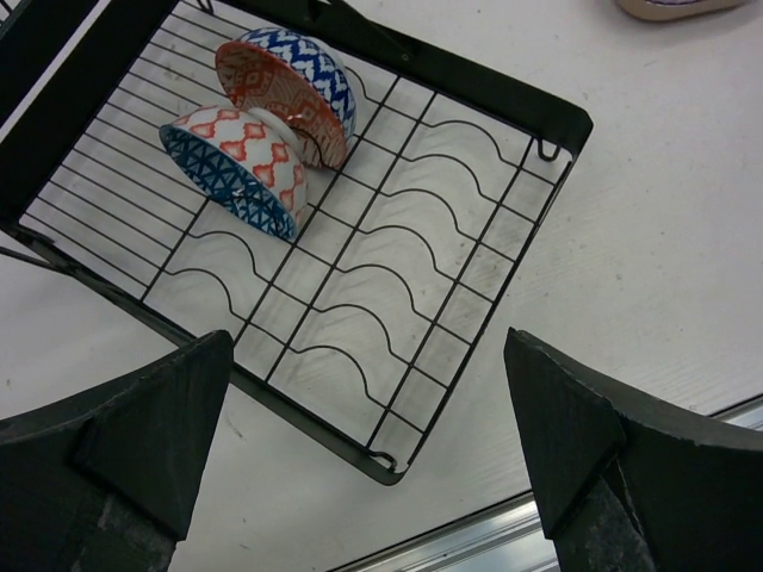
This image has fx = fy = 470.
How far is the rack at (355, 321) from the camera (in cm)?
39.3
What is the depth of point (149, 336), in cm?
39.1
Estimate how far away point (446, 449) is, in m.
0.342
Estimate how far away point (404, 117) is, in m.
0.402
